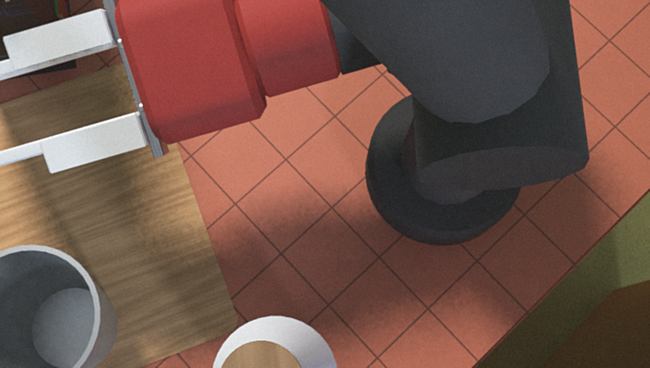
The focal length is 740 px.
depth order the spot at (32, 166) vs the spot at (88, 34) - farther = The spot at (32, 166).
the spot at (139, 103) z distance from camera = 0.394 metres.
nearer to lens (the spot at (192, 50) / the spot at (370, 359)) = The spot at (192, 50).
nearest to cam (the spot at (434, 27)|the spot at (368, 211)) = The spot at (434, 27).
